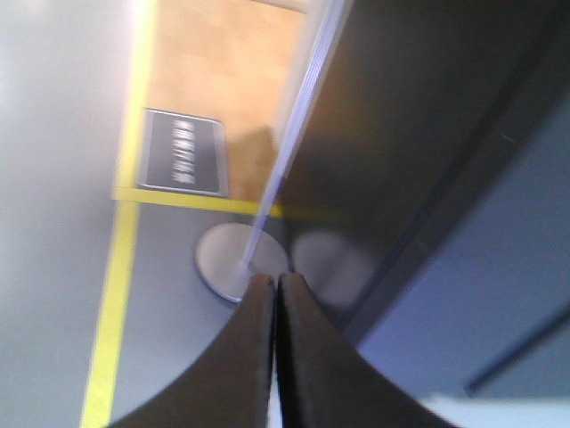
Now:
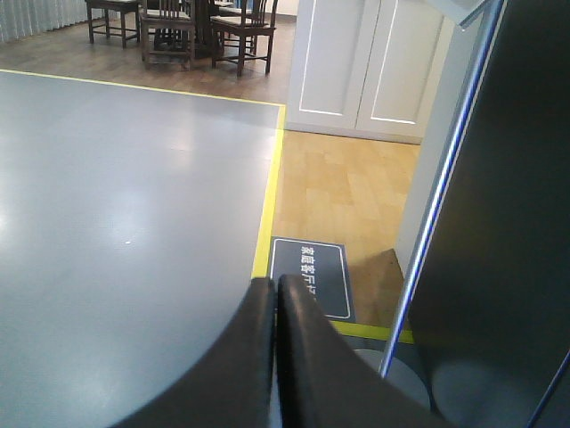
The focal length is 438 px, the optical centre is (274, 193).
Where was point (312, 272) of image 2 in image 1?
[187, 148]
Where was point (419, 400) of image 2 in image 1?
[279, 266]
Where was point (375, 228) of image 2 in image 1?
[253, 103]
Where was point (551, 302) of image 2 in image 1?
[395, 192]
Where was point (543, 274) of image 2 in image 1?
[393, 167]
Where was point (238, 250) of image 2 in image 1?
[105, 122]
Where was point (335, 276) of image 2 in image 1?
[211, 153]
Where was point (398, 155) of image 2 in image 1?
[283, 22]
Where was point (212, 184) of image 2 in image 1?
[70, 40]
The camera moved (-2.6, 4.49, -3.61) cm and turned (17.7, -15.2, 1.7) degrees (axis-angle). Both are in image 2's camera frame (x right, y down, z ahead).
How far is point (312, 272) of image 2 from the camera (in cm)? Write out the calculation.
In image 1: (187, 148)
Lens distortion: small
Without the rotation = (187, 148) rotated by (-17.7, 15.2, -1.7) degrees = (306, 286)
Parallax in y = 286 - 272 = 14 px
Pixels from centre = 286 - 193 = 93 px
Depth = (focal length * move down - pixels from centre * move ahead) / parallax = (438 * 4.49 - 93 * (-3.61)) / 14 = (1966.62 - (-335.73)) / 14 = 2302.35 / 14 = 164.5 cm
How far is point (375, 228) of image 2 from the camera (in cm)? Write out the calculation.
In image 1: (253, 103)
Lens distortion: small
Without the rotation = (253, 103) rotated by (-17.7, 15.2, -1.7) degrees = (370, 239)
Parallax in y = 239 - 228 = 11 px
Pixels from centre = 239 - 193 = 46 px
Depth = (focal length * move down - pixels from centre * move ahead) / parallax = (438 * 4.49 - 46 * (-3.61)) / 11 = (1966.62 - (-166.06)) / 11 = 2132.68 / 11 = 193.9 cm
